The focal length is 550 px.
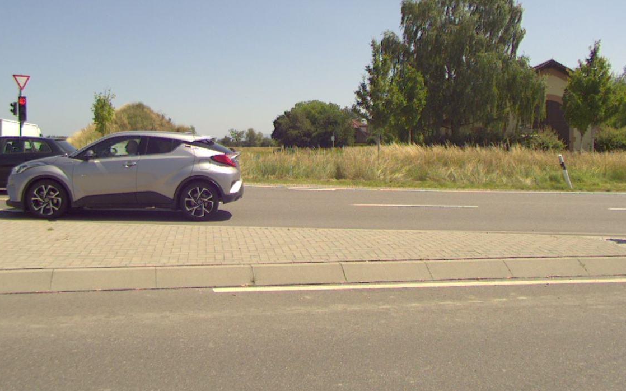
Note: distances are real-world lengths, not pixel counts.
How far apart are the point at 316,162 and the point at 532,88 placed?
3037 cm

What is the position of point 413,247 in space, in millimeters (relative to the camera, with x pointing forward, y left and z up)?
(6811, -1174, -581)

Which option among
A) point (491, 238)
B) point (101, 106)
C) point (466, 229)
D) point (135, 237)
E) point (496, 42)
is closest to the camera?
point (135, 237)

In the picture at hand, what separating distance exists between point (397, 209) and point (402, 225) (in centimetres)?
259

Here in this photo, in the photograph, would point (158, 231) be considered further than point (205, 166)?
No

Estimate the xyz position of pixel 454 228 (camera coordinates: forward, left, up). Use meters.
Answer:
(8.31, -2.01, -0.45)

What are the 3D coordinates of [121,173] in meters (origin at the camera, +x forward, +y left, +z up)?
(9.20, 3.30, 0.36)

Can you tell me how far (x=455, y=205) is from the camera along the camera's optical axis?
12268 millimetres

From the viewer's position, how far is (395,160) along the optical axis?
22928 mm

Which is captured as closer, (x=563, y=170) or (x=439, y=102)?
(x=563, y=170)

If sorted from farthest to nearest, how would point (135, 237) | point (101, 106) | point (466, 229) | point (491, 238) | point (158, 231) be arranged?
point (101, 106) > point (466, 229) > point (491, 238) > point (158, 231) > point (135, 237)

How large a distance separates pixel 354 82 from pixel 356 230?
18.2 metres

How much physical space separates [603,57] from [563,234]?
2116 cm

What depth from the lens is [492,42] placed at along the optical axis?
4608 cm

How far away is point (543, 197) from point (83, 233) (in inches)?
458

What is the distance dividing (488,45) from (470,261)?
44067 millimetres

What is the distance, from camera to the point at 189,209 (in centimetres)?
948

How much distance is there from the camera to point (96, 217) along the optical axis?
8.13 meters

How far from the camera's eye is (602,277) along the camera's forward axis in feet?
21.3

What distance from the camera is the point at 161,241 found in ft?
21.2

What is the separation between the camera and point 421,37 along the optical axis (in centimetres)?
4510

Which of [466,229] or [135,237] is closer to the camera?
[135,237]

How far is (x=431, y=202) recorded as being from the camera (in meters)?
12.7
